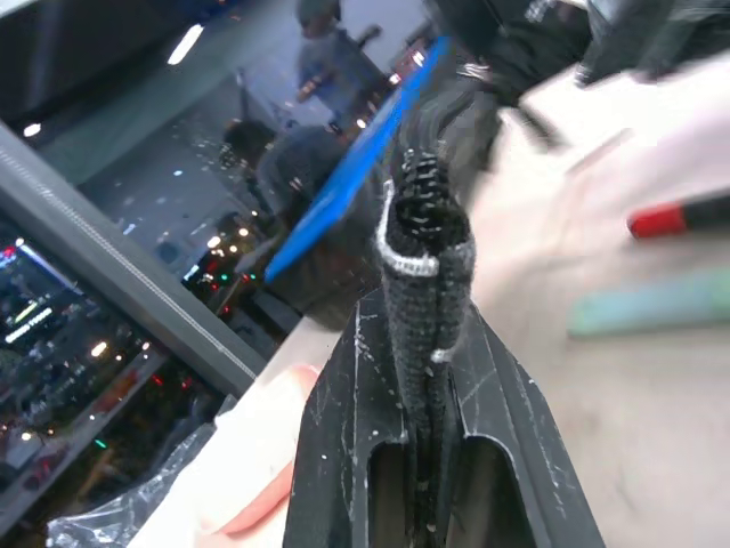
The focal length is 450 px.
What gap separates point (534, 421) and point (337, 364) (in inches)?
1.18

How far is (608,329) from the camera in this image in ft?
0.79

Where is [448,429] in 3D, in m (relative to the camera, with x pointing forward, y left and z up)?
(0.062, -0.012, -0.021)

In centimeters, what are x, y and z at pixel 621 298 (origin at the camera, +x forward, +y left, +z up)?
(24.9, -14.3, -1.1)

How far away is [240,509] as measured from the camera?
0.38 meters

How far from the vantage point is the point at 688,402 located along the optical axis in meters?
0.18

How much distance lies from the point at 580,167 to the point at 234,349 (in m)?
0.71

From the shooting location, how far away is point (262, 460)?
39.2 cm

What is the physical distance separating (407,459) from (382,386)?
0.035ft

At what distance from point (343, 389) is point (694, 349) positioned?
0.20m

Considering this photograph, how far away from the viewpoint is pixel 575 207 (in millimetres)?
354

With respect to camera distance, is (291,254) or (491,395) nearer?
(491,395)

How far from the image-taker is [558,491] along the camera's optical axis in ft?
0.18

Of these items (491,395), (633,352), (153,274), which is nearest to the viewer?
(491,395)

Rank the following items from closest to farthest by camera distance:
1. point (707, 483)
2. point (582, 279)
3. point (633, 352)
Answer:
point (707, 483), point (633, 352), point (582, 279)

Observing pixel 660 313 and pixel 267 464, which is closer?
pixel 660 313

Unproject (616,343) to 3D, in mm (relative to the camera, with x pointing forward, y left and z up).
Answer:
(230, -130, -33)

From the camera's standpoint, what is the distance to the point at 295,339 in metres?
0.63

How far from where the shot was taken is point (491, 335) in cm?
7.3

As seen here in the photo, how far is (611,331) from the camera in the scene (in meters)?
0.24

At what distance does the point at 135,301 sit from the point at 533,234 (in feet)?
2.26

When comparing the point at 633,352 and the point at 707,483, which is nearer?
the point at 707,483
